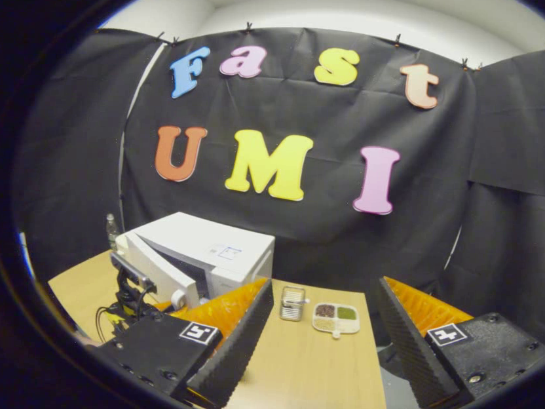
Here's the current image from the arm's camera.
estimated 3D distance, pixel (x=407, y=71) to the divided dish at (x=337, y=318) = 119.9 cm
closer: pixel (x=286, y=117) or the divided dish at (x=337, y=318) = the divided dish at (x=337, y=318)
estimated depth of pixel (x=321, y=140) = 82.8 cm
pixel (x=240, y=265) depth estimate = 51.4 cm
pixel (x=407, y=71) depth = 61.2 cm
